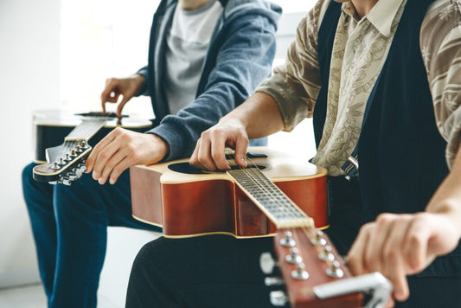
<question>Which would the camera see as farther away: the brown wooden guitar located at (227, 195) or the dark guitar located at (73, 141)? Format: JSON</question>
<answer>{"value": "dark guitar"}</answer>
